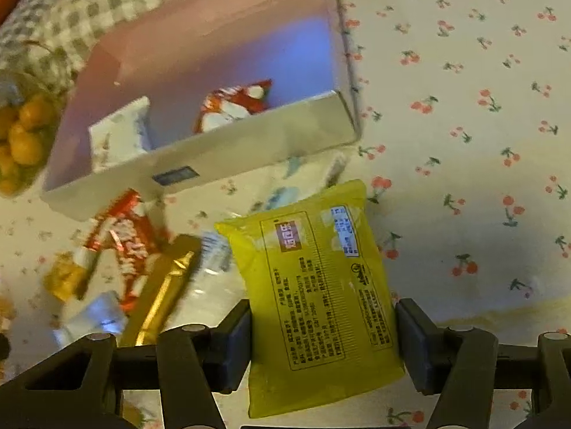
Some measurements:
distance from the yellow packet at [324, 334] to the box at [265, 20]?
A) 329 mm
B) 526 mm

A

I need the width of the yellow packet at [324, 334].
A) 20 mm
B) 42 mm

B

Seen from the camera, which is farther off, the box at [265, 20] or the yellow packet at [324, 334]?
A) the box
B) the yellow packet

A

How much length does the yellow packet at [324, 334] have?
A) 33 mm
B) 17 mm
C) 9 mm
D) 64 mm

D

